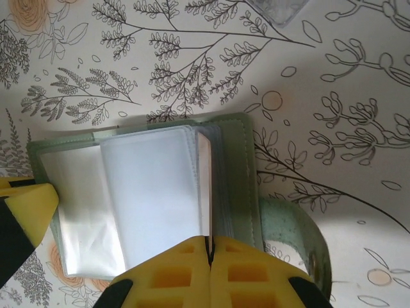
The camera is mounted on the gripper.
1. Robot: what's my move to the card holder at 240,167 in my own frame, on all axes? Tell me briefly.
Head 1.6 centimetres to the right, 1.4 centimetres up and 3.9 centimetres forward.
